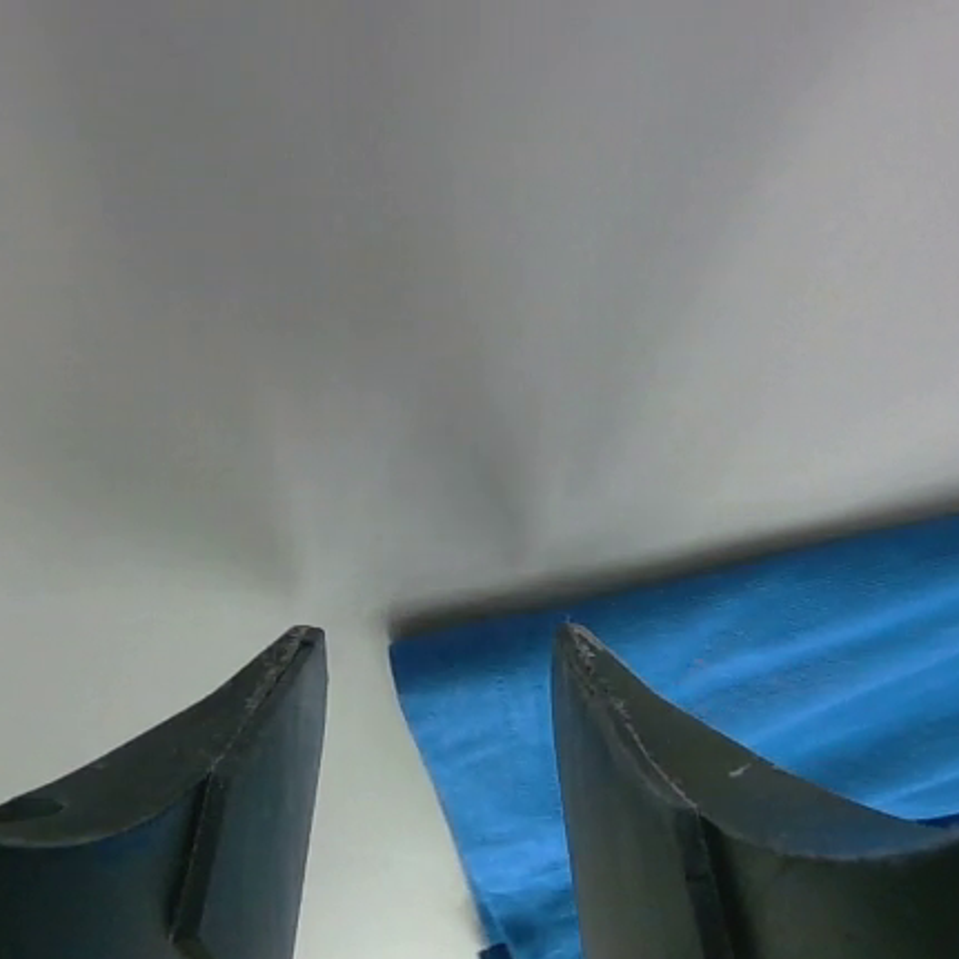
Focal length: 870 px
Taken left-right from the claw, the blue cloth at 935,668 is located 4.4 inches right.
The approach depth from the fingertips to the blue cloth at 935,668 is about 0.8 inches.
